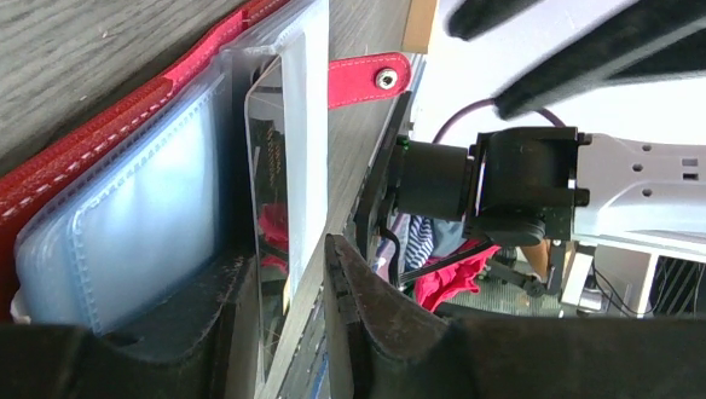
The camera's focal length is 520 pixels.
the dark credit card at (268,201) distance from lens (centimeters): 13.1
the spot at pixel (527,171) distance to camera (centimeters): 39.7
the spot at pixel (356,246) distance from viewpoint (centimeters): 36.7
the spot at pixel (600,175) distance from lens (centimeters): 38.2
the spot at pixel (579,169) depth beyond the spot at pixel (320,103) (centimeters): 22.6
